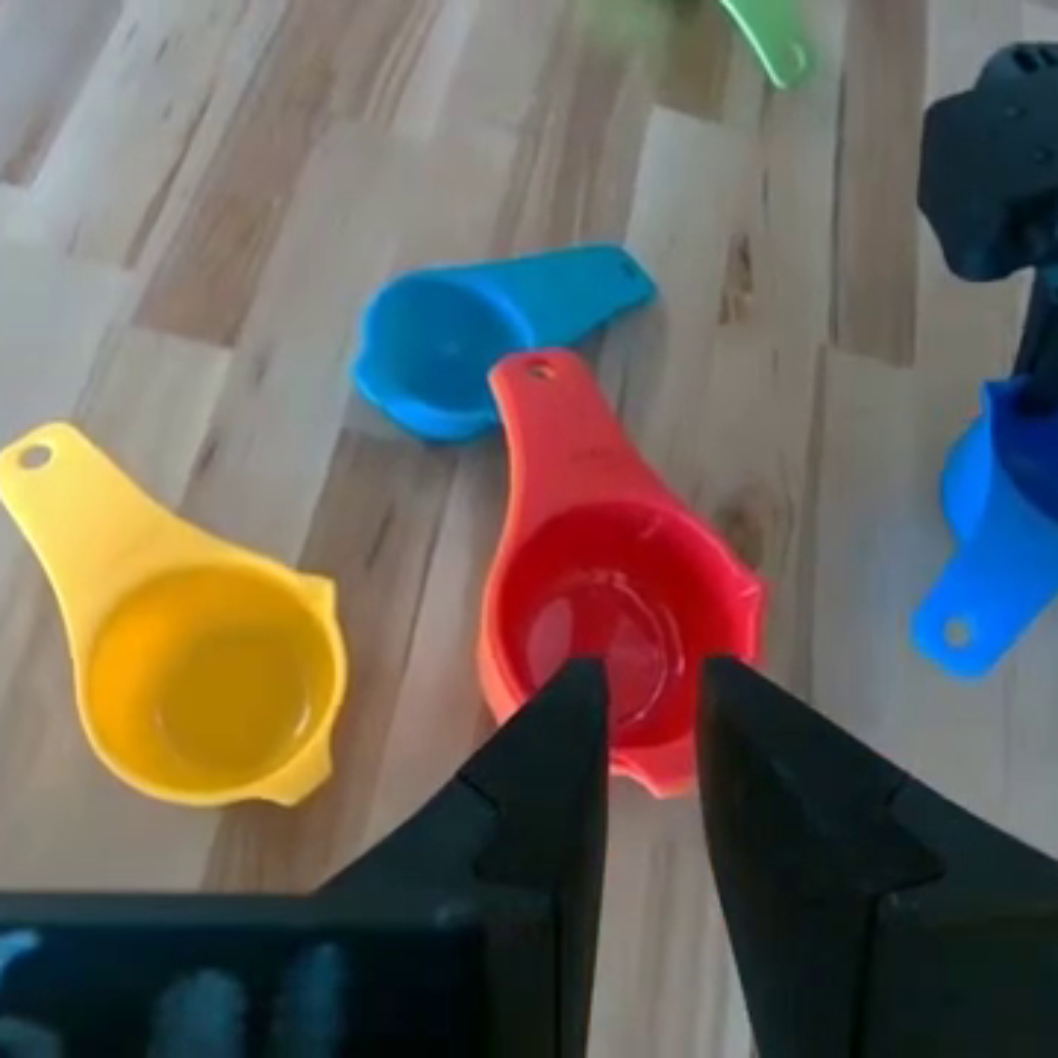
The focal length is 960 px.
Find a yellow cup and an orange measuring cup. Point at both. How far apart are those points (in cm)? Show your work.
Yellow cup: pixel (204, 636), depth: about 29.9 cm
Orange measuring cup: pixel (621, 586), depth: about 32.0 cm
Gap across the image: about 13.3 cm
Depth gap = 32.0 - 29.9 = 2.1 cm
Total distance = sqrt(gap across the image^2 + depth gap^2) = sqrt(13.3^2 + 2.1^2) = 13.5 cm
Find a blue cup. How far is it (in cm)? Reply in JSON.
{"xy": [454, 318], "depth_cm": 34.2}
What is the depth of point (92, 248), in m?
0.349
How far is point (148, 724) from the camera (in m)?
0.287
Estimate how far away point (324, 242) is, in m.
0.371
